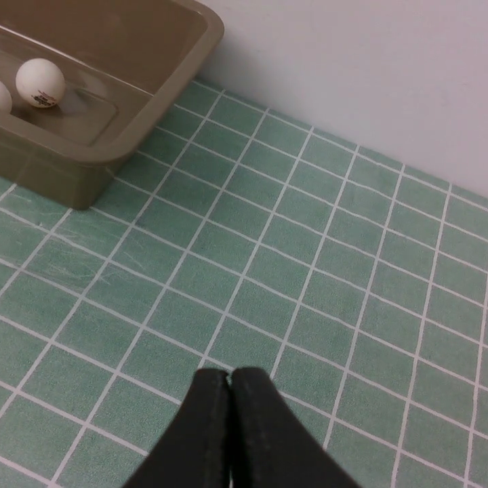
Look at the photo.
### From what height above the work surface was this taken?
368 mm

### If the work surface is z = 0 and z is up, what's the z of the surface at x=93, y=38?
28 mm

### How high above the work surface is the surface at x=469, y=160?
30 mm

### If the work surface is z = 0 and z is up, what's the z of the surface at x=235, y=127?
0 mm

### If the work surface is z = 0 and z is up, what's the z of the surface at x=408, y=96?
68 mm

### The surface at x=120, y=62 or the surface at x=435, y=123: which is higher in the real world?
the surface at x=435, y=123

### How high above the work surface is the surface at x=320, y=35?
90 mm

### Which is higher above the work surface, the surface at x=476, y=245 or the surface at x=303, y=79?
the surface at x=303, y=79

